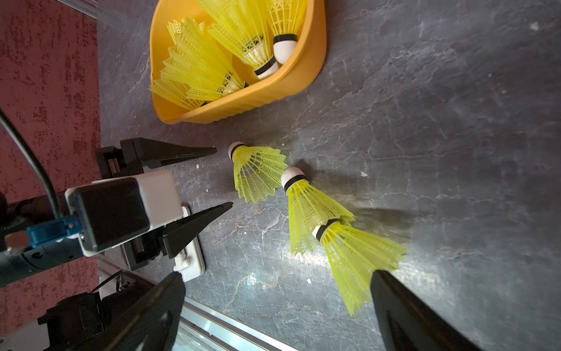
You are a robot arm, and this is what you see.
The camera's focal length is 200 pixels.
[INFO] fingertip-to-shuttlecock at [260, 165] distance: 15.8 cm
[INFO] gripper advance to level with the orange-yellow plastic storage box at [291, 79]: 13.3 cm
[INFO] Aim at the orange-yellow plastic storage box image vertical direction: Up
